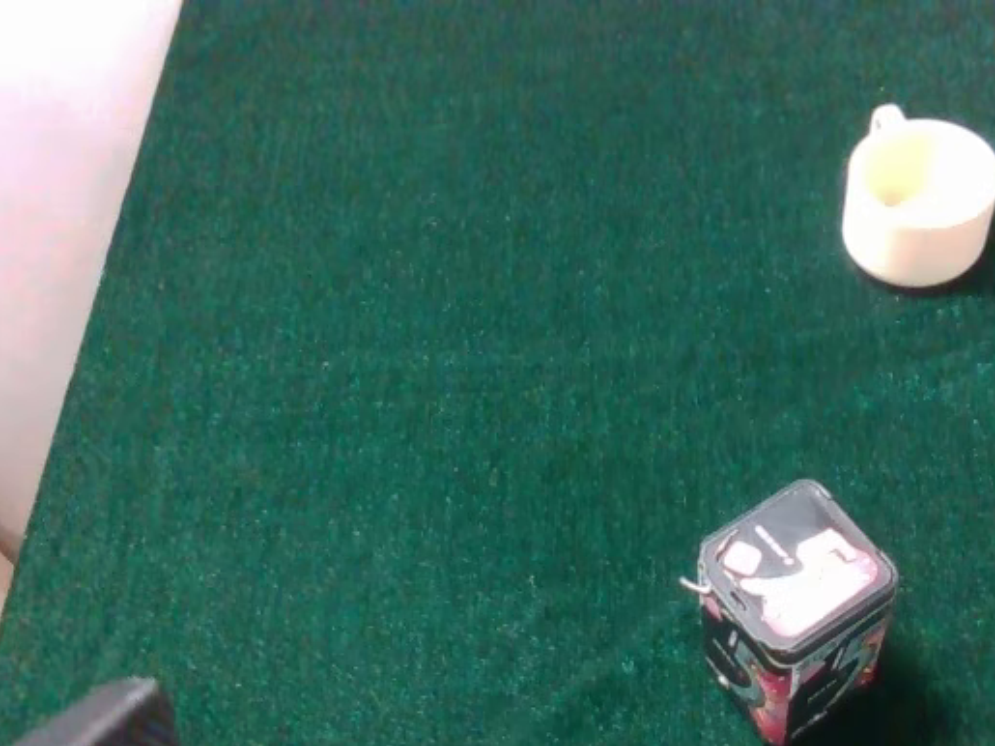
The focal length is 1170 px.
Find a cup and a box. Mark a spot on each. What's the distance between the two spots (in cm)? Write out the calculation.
Cup: pixel (922, 174), depth: about 47.3 cm
Box: pixel (793, 588), depth: about 31.3 cm
Gap across the image: about 16.7 cm
Depth gap = 47.3 - 31.3 = 16.0 cm
Distance = sqrt(gap across the image^2 + depth gap^2) = sqrt(16.7^2 + 16.0^2) = 23.1 cm
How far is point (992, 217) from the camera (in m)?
0.453
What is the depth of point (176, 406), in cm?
47.4
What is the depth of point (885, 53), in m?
0.540
